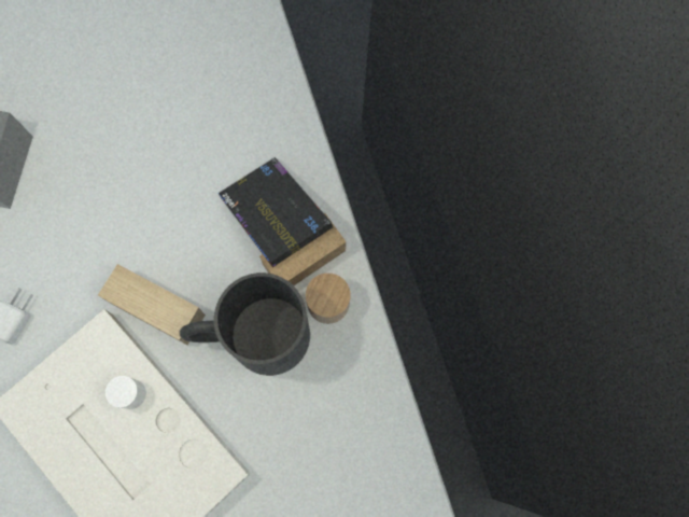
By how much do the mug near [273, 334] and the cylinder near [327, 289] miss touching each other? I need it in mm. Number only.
5
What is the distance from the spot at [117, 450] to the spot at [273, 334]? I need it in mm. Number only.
172
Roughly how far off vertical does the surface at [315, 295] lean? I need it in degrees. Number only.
90
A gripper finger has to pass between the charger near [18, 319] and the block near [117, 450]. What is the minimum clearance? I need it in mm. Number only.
39
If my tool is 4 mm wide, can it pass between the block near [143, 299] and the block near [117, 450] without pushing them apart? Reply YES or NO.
YES
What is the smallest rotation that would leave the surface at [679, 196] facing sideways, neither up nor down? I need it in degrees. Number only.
0
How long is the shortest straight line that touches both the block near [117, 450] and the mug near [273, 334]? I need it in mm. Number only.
40
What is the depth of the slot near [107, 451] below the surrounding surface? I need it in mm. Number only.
7
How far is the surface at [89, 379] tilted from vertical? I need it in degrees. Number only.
90
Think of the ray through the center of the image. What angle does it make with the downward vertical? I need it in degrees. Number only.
15
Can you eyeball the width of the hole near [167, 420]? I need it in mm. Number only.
22
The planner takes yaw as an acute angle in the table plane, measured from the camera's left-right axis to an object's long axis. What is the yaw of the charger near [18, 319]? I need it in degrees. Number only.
64
